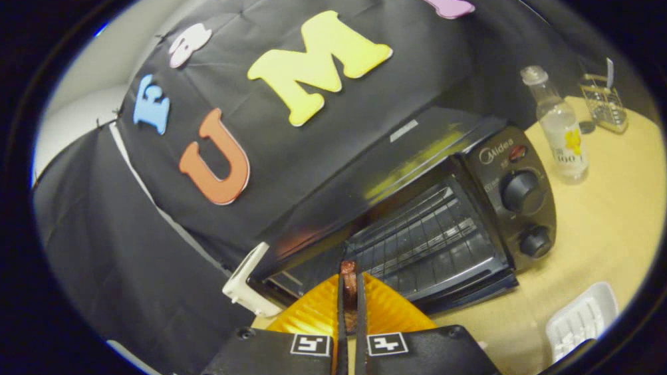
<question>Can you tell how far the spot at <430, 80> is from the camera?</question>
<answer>roughly 436 millimeters</answer>
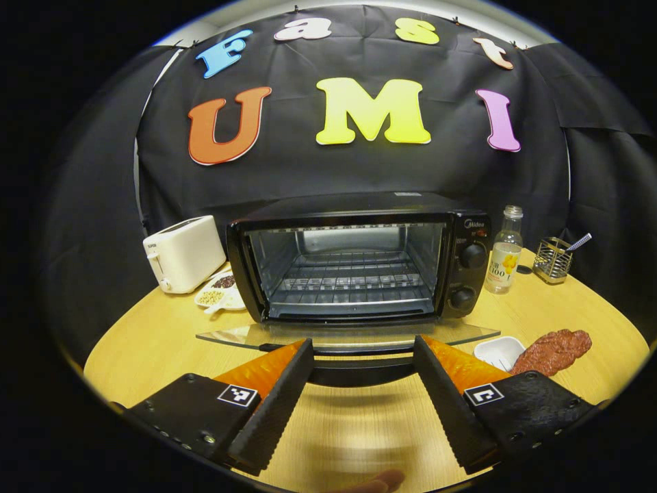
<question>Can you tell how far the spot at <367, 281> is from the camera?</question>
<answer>roughly 357 millimeters</answer>
